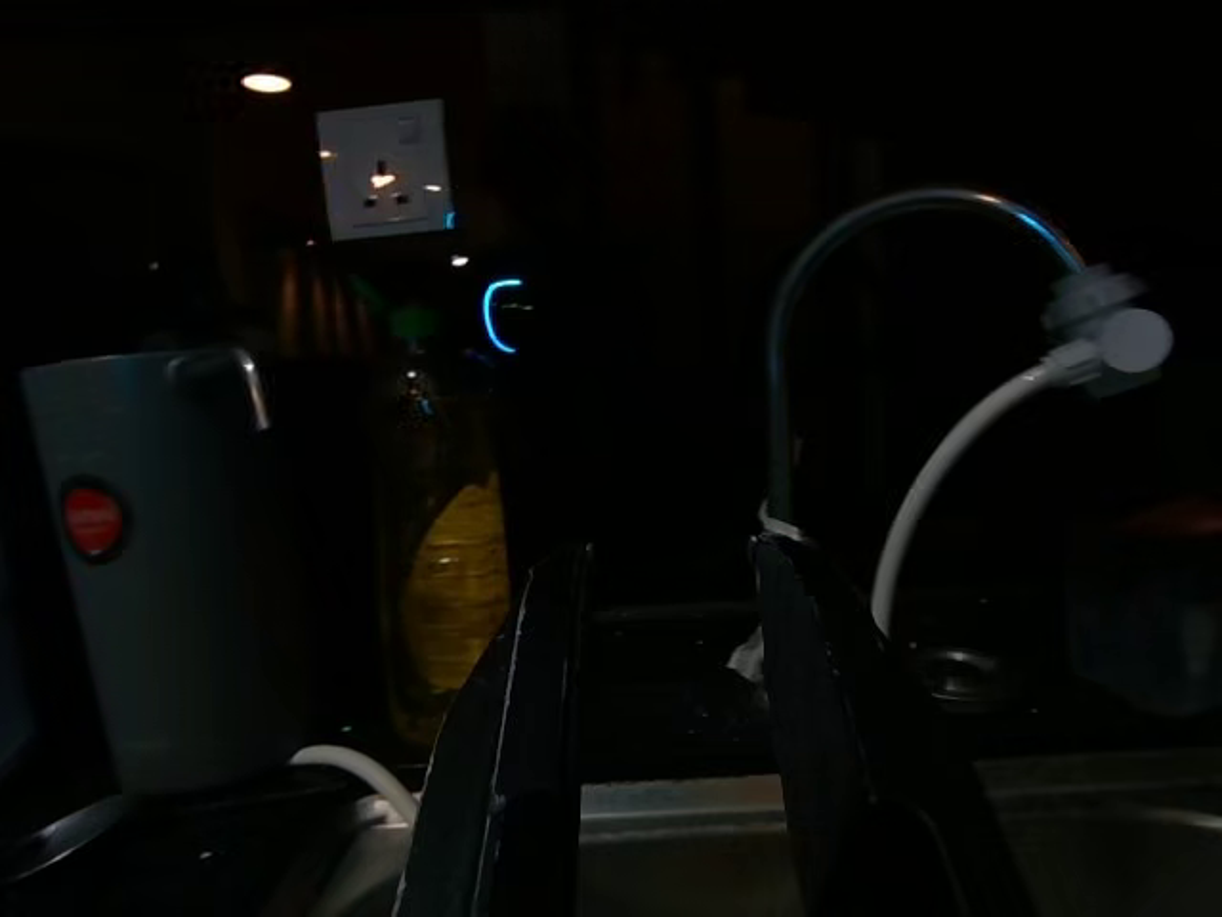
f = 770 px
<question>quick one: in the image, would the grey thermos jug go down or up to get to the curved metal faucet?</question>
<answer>up</answer>
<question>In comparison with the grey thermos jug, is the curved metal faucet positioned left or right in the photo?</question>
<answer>right</answer>
